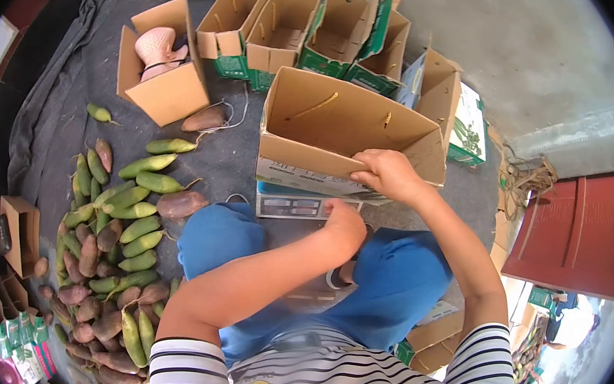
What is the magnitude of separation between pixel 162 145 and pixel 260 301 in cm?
64.6

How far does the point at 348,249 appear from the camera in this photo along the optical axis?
11.69 inches

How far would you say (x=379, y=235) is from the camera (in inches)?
23.96

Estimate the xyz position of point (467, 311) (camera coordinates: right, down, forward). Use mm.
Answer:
(253, 184, 256)

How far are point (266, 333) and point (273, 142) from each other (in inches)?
13.03

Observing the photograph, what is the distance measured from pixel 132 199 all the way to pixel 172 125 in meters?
0.30

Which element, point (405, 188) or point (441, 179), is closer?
point (405, 188)

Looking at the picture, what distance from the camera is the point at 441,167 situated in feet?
1.36

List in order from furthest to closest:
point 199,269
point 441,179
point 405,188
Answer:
point 441,179, point 405,188, point 199,269

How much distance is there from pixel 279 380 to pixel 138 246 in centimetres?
68.0

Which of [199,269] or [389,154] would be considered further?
[389,154]

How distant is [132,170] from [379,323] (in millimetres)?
845

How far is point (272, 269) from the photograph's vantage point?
26.0 cm

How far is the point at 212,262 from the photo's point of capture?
256mm

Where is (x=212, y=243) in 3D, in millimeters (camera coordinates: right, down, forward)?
(-117, 63, 263)

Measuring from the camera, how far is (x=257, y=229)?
0.34 m

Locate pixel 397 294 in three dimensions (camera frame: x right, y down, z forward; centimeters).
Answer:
(16.9, 18.9, 37.0)

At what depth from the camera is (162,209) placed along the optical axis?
2.033 feet

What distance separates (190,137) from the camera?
719mm

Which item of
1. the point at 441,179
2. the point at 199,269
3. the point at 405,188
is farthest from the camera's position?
the point at 441,179

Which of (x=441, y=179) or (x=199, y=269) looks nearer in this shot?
(x=199, y=269)

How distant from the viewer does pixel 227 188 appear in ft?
2.34

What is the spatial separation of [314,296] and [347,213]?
0.51 metres
